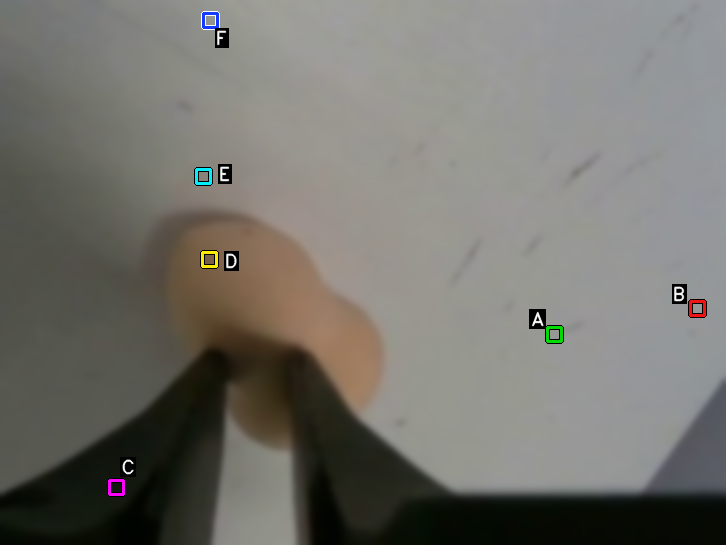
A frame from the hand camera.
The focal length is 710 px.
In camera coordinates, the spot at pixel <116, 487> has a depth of 75 mm.
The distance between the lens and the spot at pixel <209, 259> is 146 mm.
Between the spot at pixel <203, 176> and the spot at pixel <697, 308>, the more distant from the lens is the spot at pixel <697, 308>.
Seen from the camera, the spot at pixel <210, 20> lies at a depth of 136 mm.
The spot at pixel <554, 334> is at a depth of 246 mm.
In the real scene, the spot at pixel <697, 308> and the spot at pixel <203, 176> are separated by 219 mm, point to point.
